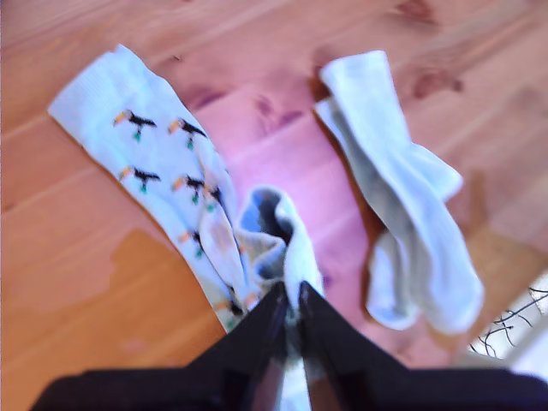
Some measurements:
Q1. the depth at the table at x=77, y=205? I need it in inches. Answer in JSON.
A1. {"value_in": 11.5}

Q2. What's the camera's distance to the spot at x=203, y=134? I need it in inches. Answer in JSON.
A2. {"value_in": 12.5}

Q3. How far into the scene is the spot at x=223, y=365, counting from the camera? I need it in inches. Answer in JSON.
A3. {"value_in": 3.2}

